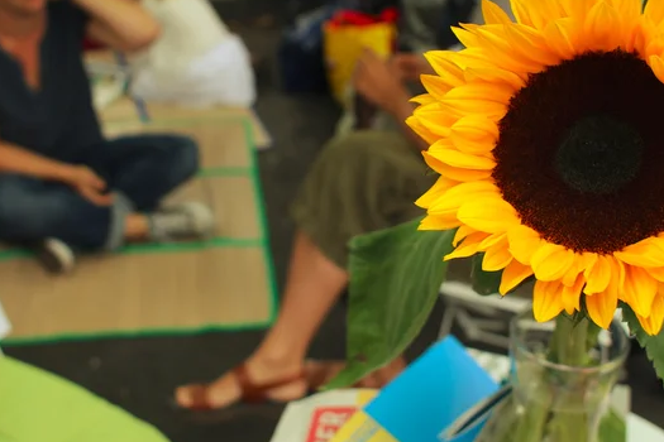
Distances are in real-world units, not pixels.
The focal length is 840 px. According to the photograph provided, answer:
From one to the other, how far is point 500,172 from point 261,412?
128cm

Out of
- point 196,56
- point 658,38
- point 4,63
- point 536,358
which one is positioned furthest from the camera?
point 196,56

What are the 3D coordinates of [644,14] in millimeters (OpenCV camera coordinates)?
(164, -109, 444)

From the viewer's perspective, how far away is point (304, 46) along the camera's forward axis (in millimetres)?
2951

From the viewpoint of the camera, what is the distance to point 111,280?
6.83ft

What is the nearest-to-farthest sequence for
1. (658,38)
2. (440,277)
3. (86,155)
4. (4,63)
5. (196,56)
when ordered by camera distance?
(658,38) < (440,277) < (4,63) < (86,155) < (196,56)

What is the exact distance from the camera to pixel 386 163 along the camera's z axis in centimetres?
139

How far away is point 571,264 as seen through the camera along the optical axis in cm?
47

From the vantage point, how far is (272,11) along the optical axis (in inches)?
144

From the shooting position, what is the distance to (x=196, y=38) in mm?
2722

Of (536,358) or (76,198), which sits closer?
(536,358)

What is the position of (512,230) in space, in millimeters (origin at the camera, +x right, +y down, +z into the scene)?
(101, 5, 475)

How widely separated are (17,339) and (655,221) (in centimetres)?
169

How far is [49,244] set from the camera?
2073 millimetres

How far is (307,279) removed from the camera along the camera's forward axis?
1536 mm

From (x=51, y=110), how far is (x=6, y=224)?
1.01 feet

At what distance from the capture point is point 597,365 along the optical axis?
705 millimetres

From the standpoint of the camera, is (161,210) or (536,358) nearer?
(536,358)

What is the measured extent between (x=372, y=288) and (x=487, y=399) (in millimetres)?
181

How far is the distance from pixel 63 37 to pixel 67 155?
0.33 metres

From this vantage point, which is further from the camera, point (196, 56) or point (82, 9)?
point (196, 56)

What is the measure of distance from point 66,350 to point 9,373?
71cm

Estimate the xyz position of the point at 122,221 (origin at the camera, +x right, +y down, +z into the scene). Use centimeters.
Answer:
(-54, 0, 214)
